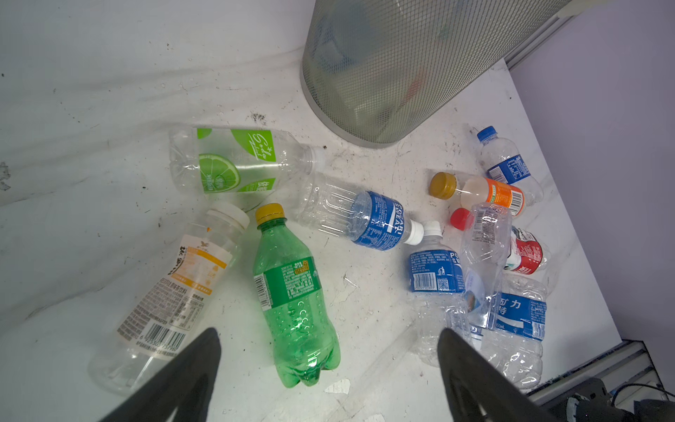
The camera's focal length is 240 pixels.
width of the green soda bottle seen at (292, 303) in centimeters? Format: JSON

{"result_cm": 5.8}

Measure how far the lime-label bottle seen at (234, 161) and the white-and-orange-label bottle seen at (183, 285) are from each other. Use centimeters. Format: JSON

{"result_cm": 11.2}

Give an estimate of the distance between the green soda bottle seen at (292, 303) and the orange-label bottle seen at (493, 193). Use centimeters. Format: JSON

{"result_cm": 34.8}

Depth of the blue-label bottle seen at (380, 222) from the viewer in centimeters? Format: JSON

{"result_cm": 27.3}

